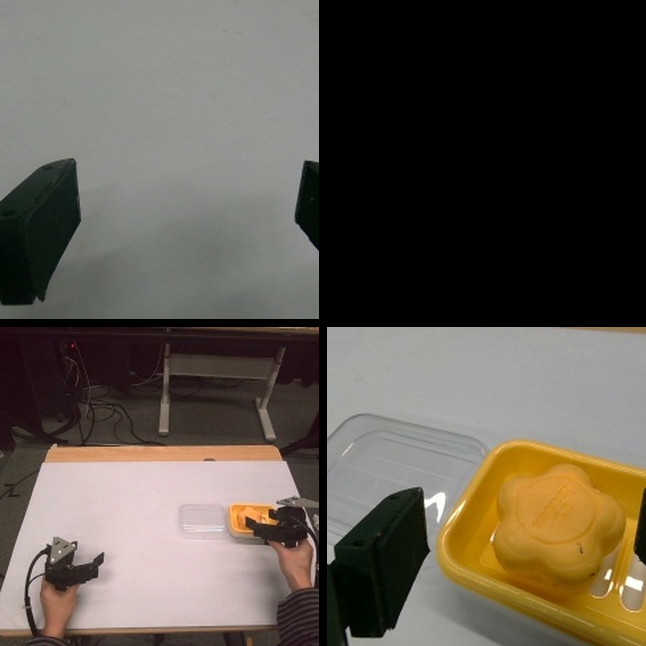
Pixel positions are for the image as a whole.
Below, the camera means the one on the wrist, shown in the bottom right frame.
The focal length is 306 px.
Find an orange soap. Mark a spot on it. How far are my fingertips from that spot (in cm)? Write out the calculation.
Where the fingertips would meet: at (528, 518), depth ≈ 11.2 cm
Orange soap: at (559, 528), depth ≈ 13.7 cm
Ahead = object depth - fingertip depth = 13.7 - 11.2 = 2.5 cm
Right of the fingertips ≈ 1.6 cm
Down from the fingertips ≈ 0.6 cm
Distance = sqrt(ahead^2 + right^2 + down^2) = sqrt(2.5^2 + 1.6^2 + 0.6^2) = 3.0 cm
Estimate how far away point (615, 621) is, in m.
0.148
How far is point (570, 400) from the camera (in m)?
0.251
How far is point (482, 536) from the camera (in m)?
0.174
